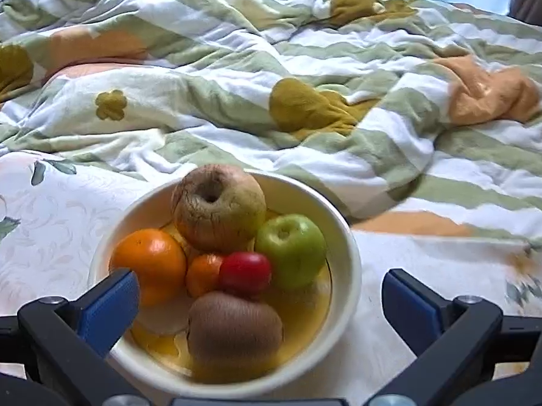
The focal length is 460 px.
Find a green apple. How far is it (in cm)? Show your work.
Position in the image: (293, 243)
Opposite edges: (276, 218), (309, 283)
Apparent size = sqrt((309 - 276)^2 + (283 - 218)^2) = 73 px
True size: about 5.2 cm
Depth = focal length * true size / apparent size = 460 * 5.2 / 73 = 32.8 cm
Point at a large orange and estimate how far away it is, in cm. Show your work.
Position in the image: (158, 262)
Opposite edges: (126, 236), (176, 293)
Apparent size = sqrt((176 - 126)^2 + (293 - 236)^2) = 76 px
True size: about 5.5 cm
Depth = focal length * true size / apparent size = 460 * 5.5 / 76 = 33.3 cm
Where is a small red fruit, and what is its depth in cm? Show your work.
Position in the image: (245, 273)
Opposite edges: (220, 270), (270, 277)
Apparent size = sqrt((270 - 220)^2 + (277 - 270)^2) = 50 px
True size: about 3.4 cm
Depth = focal length * true size / apparent size = 460 * 3.4 / 50 = 31.3 cm
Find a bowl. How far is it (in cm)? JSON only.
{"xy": [286, 196], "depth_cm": 37.9}
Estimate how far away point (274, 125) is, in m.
0.762
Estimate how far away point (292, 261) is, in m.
0.306
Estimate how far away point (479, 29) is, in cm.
99.6
